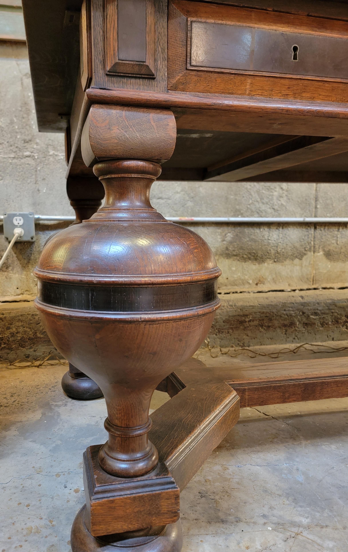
- Depth check: is the bun foot at (80, 387) in front of point (116, 27) from the camera's point of view?
A) No
B) Yes
- A
- distance from the ebonized black band at (126, 296) to the bun foot at (80, 387)?
A) 32.2 inches
B) 11.2 inches
C) 22.6 inches
D) 15.9 inches
- A
- Give the depth of the bulbous turned leg at (126, 326) relative to the camera.
A) 24.8 inches
B) 13.3 inches
- A
- Report the depth value at the ebonized black band.
A) 49.3 inches
B) 24.9 inches
C) 97.5 inches
D) 12.6 inches
- B
- How far from the camera would you say the carved corner block at (127, 498) is?
A) 13.0 inches
B) 26.9 inches
- B
